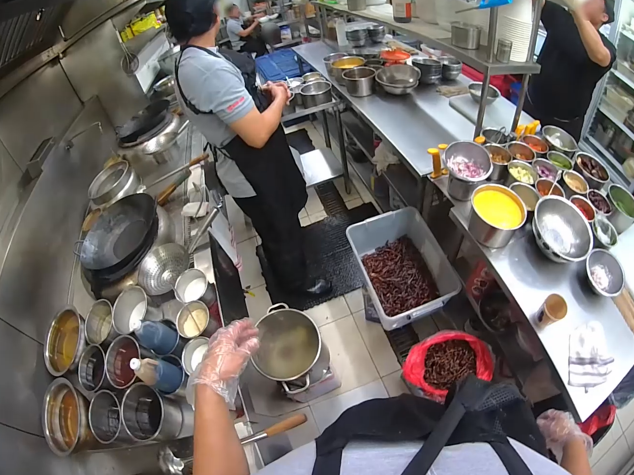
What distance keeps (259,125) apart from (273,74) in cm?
232.4

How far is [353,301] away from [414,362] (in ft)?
2.496

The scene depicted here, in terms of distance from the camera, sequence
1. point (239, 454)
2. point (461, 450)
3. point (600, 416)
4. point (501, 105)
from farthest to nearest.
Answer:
point (501, 105), point (600, 416), point (239, 454), point (461, 450)

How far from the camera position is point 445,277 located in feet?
3.654

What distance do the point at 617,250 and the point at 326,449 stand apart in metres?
1.060

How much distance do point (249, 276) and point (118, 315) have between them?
1.029m

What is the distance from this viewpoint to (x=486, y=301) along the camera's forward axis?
942 millimetres

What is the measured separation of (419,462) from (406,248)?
121.2 cm

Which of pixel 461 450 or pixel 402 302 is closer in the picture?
pixel 461 450

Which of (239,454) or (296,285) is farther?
(296,285)

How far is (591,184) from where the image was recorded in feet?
2.421

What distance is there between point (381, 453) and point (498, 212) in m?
0.725

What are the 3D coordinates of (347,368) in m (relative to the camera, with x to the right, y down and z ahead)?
(0.150, 0.677, 1.415)

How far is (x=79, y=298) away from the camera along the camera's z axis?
1156 millimetres

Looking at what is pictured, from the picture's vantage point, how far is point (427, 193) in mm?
1086

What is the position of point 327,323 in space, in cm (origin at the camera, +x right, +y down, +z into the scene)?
(5.5, 48.6, 162.2)

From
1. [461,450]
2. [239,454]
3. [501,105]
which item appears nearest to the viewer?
[461,450]

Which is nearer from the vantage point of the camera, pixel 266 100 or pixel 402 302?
pixel 266 100

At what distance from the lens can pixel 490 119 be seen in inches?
42.17

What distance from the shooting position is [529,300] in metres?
0.663

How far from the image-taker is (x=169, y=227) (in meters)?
1.211

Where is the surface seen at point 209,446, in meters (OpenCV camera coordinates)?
(-0.175, 0.313, 0.347)

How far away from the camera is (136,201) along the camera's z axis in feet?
3.921
